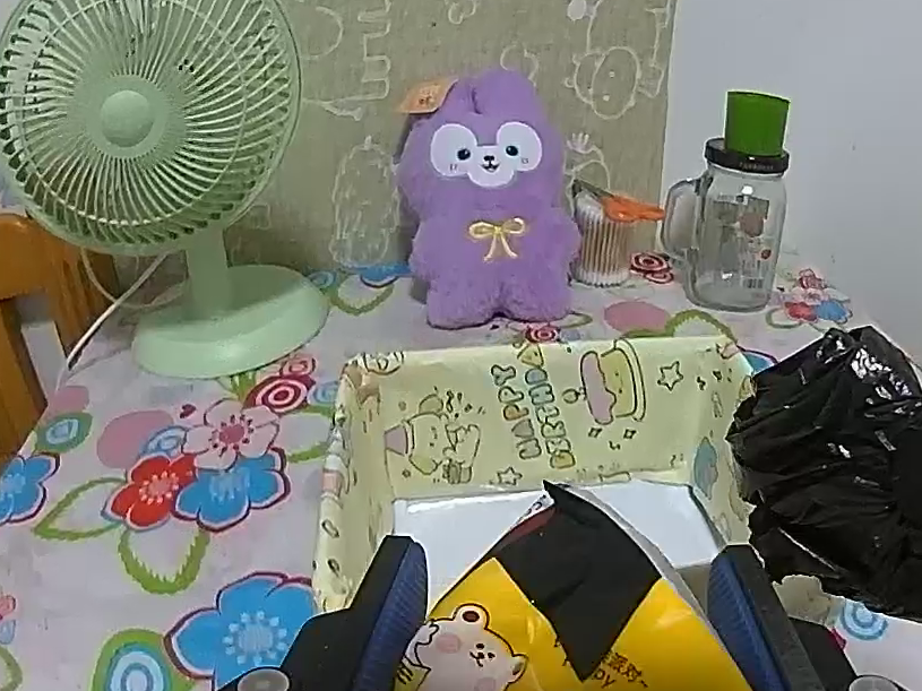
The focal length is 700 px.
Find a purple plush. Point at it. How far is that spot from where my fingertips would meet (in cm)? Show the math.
Where the fingertips would meet: at (561, 556), depth ≈ 13.1 cm
Purple plush: at (496, 245), depth ≈ 53.3 cm
Ahead = object depth − fingertip depth = 53.3 − 13.1 = 40.2 cm
Right of the fingertips ≈ -5.2 cm
Down from the fingertips ≈ -13.5 cm
Total distance = √(ahead² + right² + down²) = √(40.2² + (-5.2)² + (-13.5)²) = 42.7 cm
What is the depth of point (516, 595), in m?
0.098
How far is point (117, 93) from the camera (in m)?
0.319
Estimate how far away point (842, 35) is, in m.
0.624
